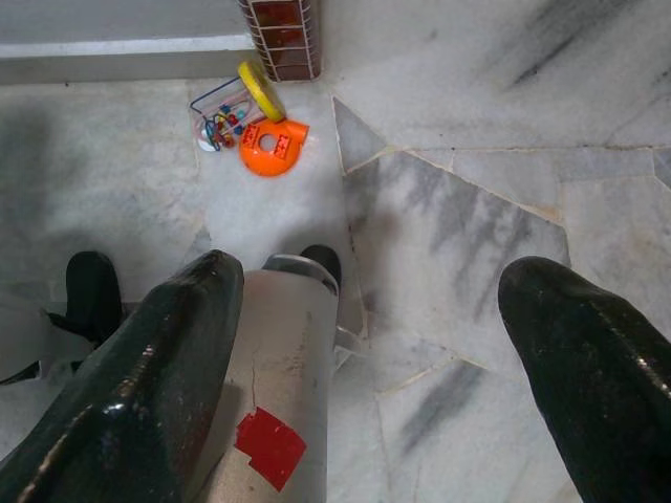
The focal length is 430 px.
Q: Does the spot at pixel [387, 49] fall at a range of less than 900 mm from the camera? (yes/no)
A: yes
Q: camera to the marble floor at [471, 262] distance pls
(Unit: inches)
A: 25.1 in
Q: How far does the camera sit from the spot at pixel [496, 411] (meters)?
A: 0.643 m
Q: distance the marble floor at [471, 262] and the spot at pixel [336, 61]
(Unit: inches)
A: 14.3 in
